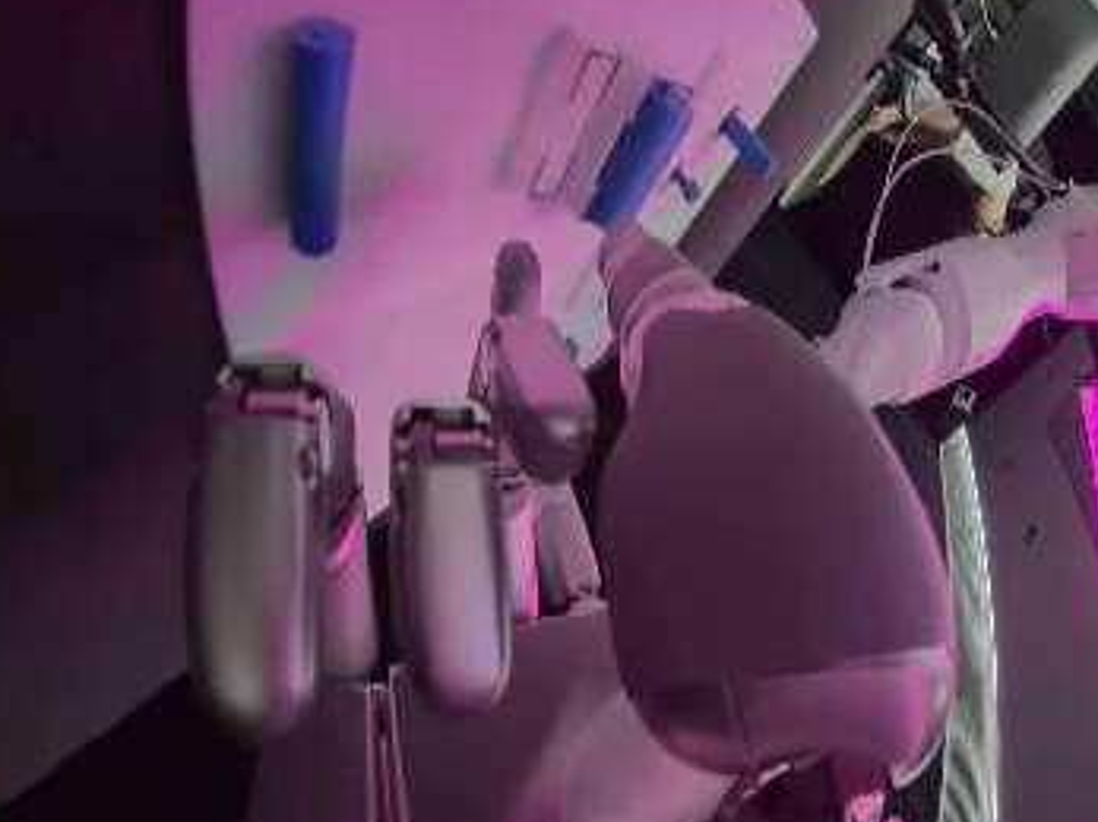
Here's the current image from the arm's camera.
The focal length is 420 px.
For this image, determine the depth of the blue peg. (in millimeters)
77 mm.

